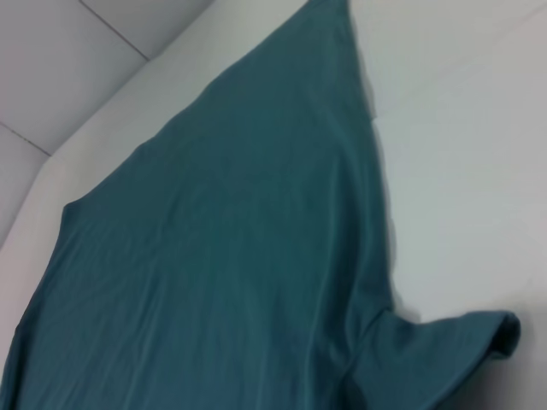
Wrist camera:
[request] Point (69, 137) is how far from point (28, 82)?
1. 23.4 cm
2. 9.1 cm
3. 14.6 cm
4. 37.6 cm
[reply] 3
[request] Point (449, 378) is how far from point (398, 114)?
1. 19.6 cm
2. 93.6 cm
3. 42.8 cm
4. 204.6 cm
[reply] 1
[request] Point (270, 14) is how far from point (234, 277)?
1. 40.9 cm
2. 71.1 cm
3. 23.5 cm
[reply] 1
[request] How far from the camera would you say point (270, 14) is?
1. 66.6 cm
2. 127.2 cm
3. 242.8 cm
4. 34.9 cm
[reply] 1
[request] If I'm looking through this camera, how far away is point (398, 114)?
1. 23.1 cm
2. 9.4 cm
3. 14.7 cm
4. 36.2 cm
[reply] 4
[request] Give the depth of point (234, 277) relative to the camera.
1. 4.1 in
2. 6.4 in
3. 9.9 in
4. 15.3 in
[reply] 4
